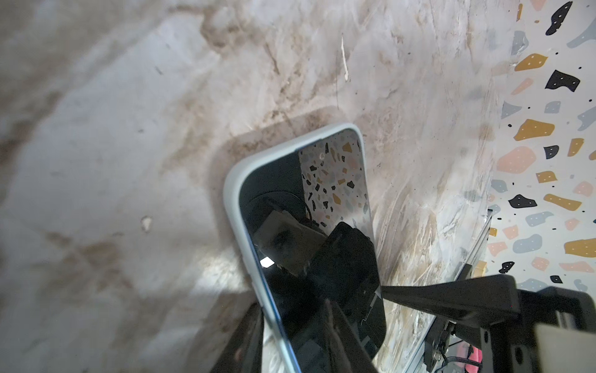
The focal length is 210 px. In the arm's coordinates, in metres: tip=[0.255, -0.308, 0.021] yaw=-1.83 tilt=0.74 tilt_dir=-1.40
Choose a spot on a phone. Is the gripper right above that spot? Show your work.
Phone: pixel (296, 202)
Spot straight below the gripper: (290, 315)
Gap right in the image ≈ 0.009 m
Gap up in the image ≈ 0.047 m
Image right, in the arm's axes = (cos(yaw), sin(yaw)) = (cos(-1.83), sin(-1.83)) = (-0.256, -0.967)
Image up, in the arm's axes = (-sin(yaw), cos(yaw)) = (0.967, -0.256)
Move = gap right × image right + gap up × image up = 0.009 × (-0.256, -0.967) + 0.047 × (0.967, -0.256) = (0.043, -0.021) m
Goal = tip + move = (0.255, -0.308) + (0.043, -0.021) = (0.298, -0.329) m
Distance to move = √(0.043² + (-0.021)²) = 0.048 m
Lined up (within 0.02 m)? 0.048 ≥ 0.02, so no
